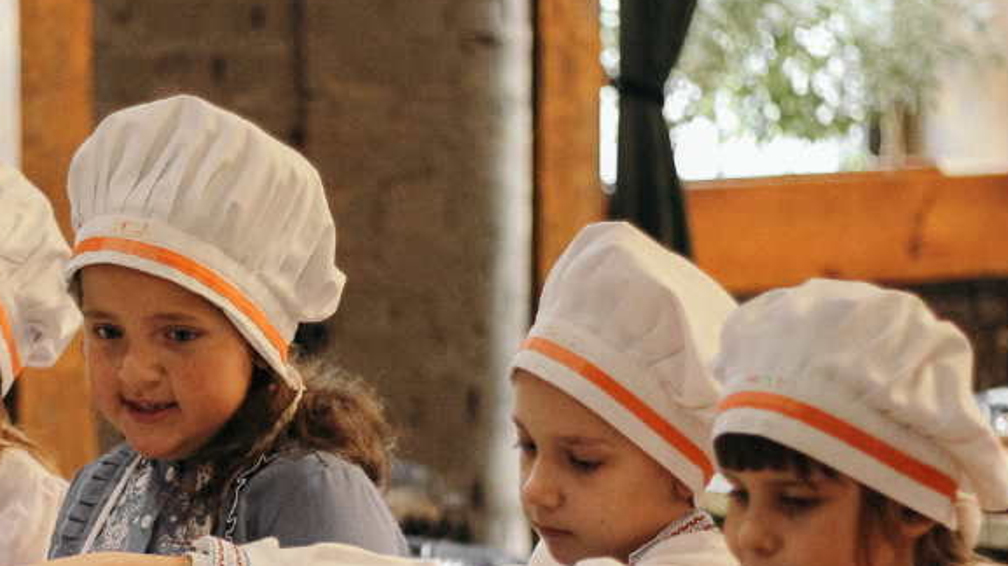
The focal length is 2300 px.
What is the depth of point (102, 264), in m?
1.866
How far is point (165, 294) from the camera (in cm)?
182.8
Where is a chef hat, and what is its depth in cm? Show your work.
Position in the image: (863, 393)
Edge pixels: (729, 318), (1007, 479)
Size in pixels = √((1007 − 729)² + (479 − 318)²) = 321 px
Physical size ≈ 19.9 cm
Distance = focal length × physical size / size in pixels = 2300 × 19.9 / 321 = 142.6 cm
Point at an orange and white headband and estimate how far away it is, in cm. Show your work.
Position in the image: (191, 278)
Edge pixels: (88, 222), (303, 379)
Size in pixels = √((303 − 88)² + (379 − 222)²) = 266 px
Physical size ≈ 21.0 cm
Distance = focal length × physical size / size in pixels = 2300 × 21.0 / 266 = 181.6 cm
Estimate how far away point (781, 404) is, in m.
1.432
